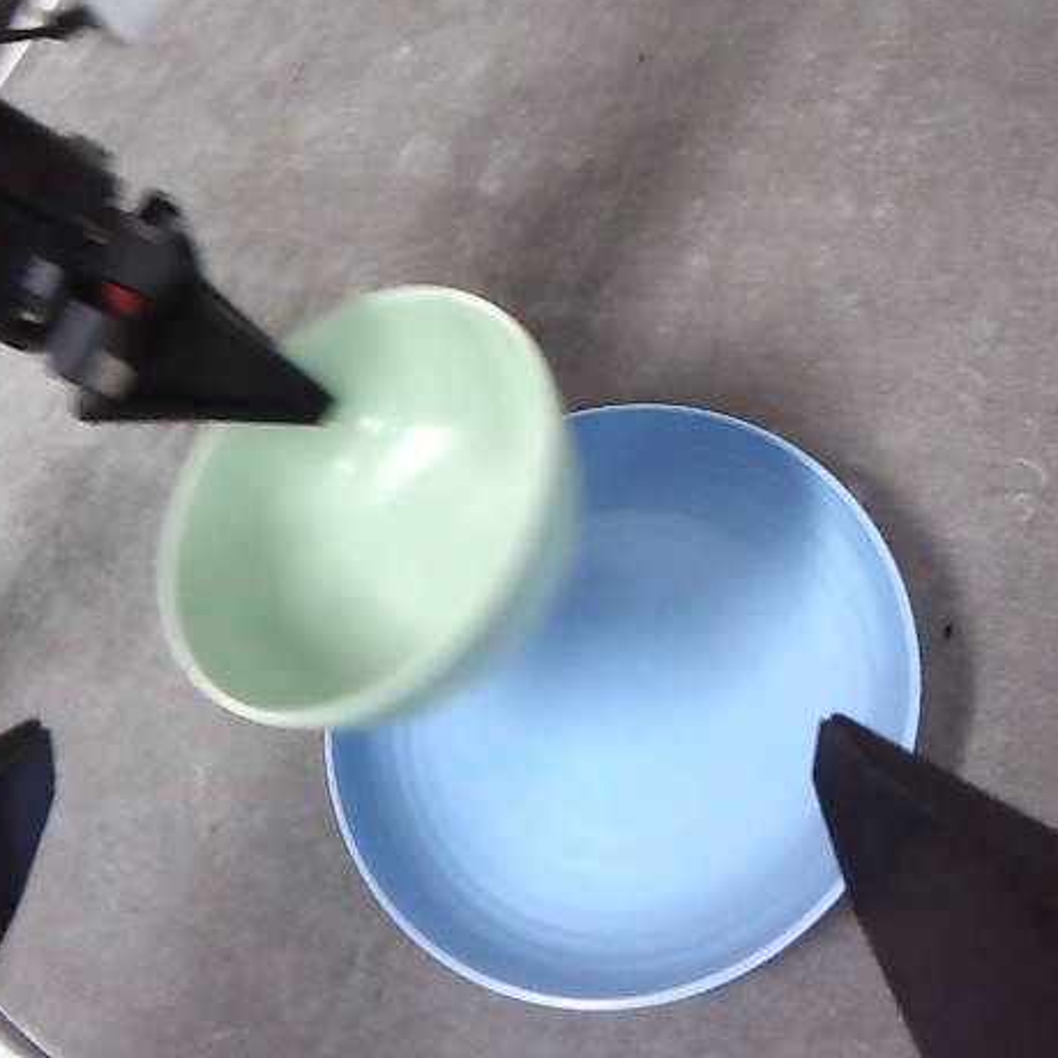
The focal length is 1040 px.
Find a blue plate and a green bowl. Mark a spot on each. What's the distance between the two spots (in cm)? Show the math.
Blue plate: at (591, 828), depth ≈ 33.5 cm
Green bowl: at (356, 561), depth ≈ 35.8 cm
Gap in the image plane ≈ 11.5 cm
Depth gap = 35.8 − 33.5 = 2.3 cm
Straight-line distance = √(gap in the image plane² + depth gap²) = √(11.5² + 2.3²) = 11.7 cm
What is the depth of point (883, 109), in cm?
41.3
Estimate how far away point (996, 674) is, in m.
0.304
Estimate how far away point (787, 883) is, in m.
0.297
